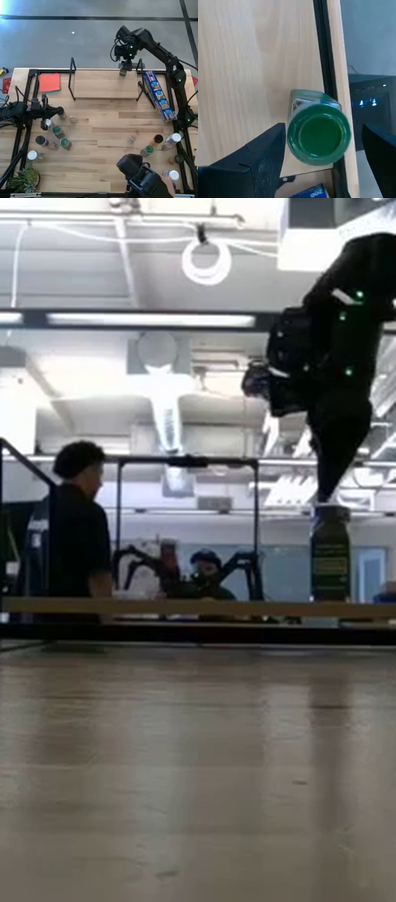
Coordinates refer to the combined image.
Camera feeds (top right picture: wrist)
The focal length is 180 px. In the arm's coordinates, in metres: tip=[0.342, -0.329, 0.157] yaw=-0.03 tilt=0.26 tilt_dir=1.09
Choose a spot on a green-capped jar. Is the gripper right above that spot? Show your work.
Green-capped jar: at (318, 133)
Going straight down, the gripper lands at: (322, 126)
Error right in the picture ≈ -0.003 m
Error up in the picture ≈ -0.005 m
Picture right, in the arm's axes = (cos(yaw), sin(yaw)) = (cos(-0.03), sin(-0.03)) = (1.000, -0.030)
Picture up, in the arm's axes = (-sin(yaw), cos(yaw)) = (0.030, 1.000)
Move = error right * picture right + error up * picture up = -0.003 * (1.000, -0.030) + (-0.005) * (0.030, 1.000) = (-0.003, -0.005) m
Goal = tip + move = (0.342, -0.329) + (-0.003, -0.005) = (0.339, -0.334) m
Distance to move = sqrt((-0.003)^2 + (-0.005)^2) = 0.006 m
Lined up (within 0.02 m)? 0.006 < 0.02, so yes
